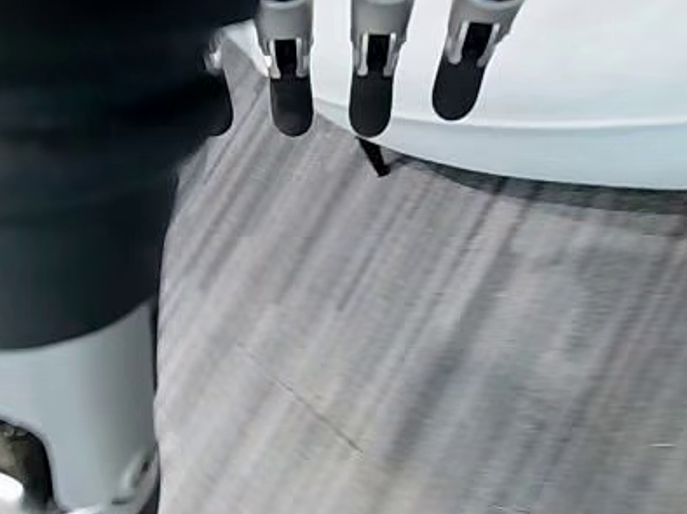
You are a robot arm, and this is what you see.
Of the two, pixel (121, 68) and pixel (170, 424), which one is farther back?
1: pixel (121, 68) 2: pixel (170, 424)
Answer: 2: pixel (170, 424)
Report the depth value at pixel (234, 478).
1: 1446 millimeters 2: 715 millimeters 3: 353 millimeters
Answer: 2: 715 millimeters
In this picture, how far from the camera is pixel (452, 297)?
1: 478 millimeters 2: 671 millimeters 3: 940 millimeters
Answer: 2: 671 millimeters
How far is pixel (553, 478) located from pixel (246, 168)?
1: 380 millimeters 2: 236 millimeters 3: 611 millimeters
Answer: 3: 611 millimeters
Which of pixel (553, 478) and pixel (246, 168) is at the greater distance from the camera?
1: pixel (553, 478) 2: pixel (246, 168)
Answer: 2: pixel (246, 168)
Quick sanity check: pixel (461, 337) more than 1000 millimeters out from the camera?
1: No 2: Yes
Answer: 1: No
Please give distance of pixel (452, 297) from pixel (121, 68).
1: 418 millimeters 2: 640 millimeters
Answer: 2: 640 millimeters
